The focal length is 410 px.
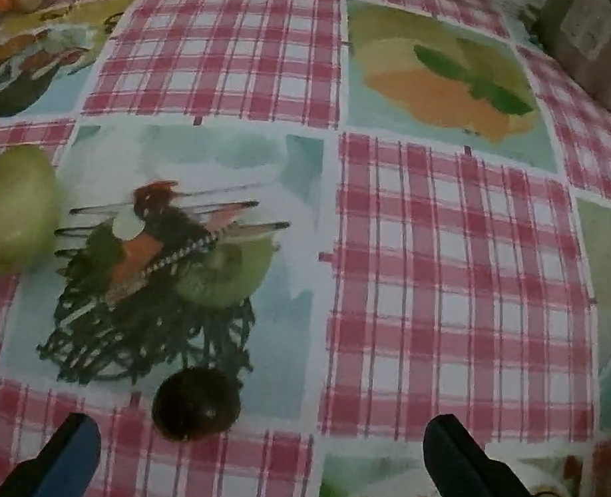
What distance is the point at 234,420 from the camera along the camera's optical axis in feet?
0.372

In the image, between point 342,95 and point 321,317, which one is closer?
point 321,317

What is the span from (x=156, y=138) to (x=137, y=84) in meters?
0.040

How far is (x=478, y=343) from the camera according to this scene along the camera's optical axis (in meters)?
0.142

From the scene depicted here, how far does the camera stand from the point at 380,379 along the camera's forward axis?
0.133 m

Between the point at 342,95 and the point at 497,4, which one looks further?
the point at 497,4

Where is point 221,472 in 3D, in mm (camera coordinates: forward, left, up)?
(115, 26, -72)

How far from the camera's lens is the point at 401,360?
5.40 inches

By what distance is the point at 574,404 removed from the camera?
0.445 ft

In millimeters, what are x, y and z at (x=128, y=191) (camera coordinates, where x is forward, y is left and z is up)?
(156, 71, 25)

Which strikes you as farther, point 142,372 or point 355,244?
point 355,244

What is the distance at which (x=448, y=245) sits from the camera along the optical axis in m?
0.158

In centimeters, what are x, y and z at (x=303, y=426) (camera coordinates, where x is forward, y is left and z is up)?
(12.4, 0.0, -5.7)

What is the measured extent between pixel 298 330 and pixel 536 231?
119 mm

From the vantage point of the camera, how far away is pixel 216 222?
15.3 cm

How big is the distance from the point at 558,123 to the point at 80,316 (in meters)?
0.263

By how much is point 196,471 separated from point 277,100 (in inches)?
6.17

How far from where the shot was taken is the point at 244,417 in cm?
12.4

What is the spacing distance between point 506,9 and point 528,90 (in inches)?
4.49

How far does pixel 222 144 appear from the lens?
0.168 meters

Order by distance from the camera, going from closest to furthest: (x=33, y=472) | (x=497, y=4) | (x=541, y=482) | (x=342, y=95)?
(x=33, y=472) → (x=541, y=482) → (x=342, y=95) → (x=497, y=4)

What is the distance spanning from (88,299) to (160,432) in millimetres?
60

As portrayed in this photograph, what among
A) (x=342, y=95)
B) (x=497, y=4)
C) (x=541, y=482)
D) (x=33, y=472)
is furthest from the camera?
(x=497, y=4)
